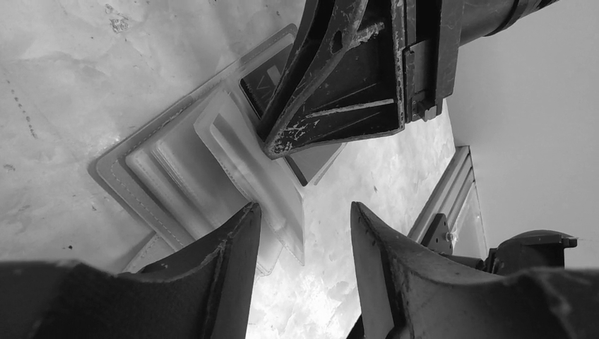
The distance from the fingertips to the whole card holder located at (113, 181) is 8.6 centimetres.
